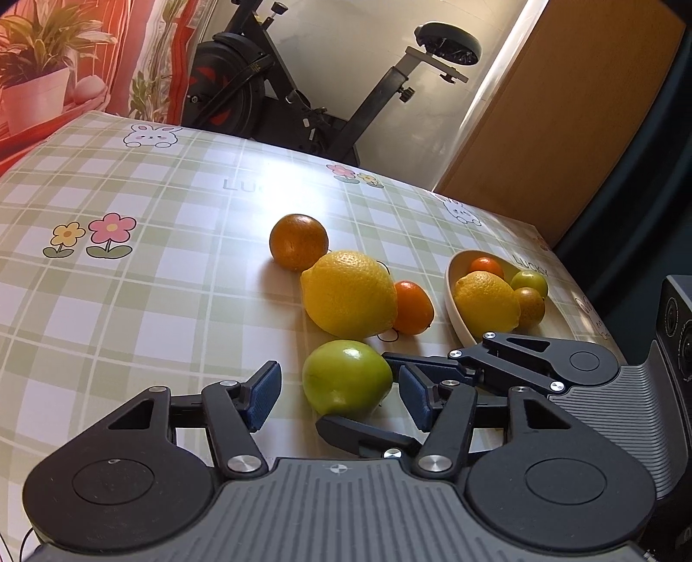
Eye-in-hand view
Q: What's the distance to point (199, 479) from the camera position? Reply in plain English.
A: The distance between the lens and point (199, 479) is 5.2 cm.
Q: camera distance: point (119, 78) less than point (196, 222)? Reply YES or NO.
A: NO
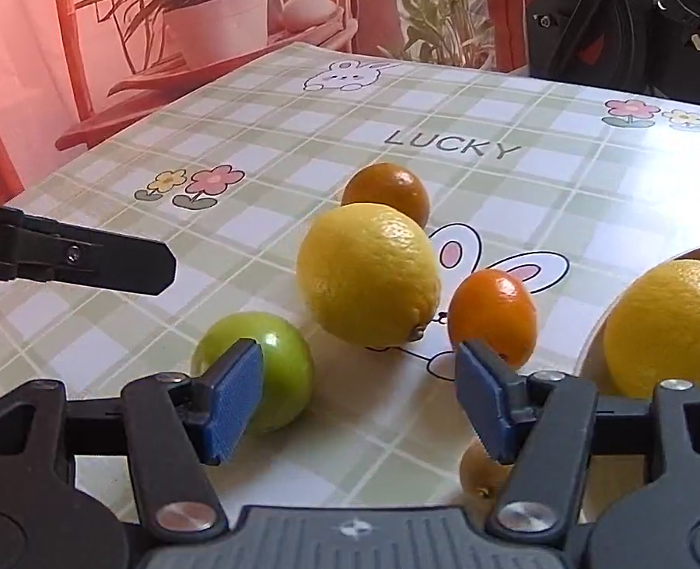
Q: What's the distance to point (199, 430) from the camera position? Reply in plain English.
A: The distance between the lens and point (199, 430) is 8.9 cm.
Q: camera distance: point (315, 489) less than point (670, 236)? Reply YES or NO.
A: YES
